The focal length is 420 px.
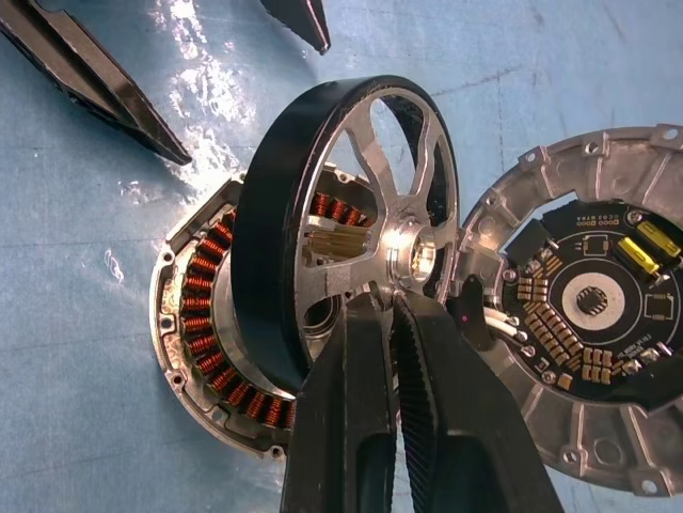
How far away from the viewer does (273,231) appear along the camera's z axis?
82 millimetres

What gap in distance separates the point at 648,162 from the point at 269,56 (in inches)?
5.88

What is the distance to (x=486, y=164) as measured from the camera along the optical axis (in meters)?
0.22

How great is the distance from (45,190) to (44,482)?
94mm

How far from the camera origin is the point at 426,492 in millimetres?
65

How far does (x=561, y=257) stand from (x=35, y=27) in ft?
0.56

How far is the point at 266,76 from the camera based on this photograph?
0.18m

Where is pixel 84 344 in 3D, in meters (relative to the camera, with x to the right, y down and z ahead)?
(-0.085, 0.028, 0.139)

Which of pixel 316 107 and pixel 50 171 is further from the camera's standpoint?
pixel 50 171

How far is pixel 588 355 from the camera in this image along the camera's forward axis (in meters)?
0.12

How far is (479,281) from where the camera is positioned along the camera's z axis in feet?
0.46

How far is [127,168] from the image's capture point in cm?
15.4

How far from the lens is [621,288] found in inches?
4.53

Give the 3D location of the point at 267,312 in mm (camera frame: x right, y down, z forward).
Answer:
(-14, 11, 84)

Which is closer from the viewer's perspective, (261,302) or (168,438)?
(261,302)

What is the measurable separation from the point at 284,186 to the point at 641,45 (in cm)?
32.7

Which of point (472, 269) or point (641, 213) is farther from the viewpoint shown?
point (472, 269)
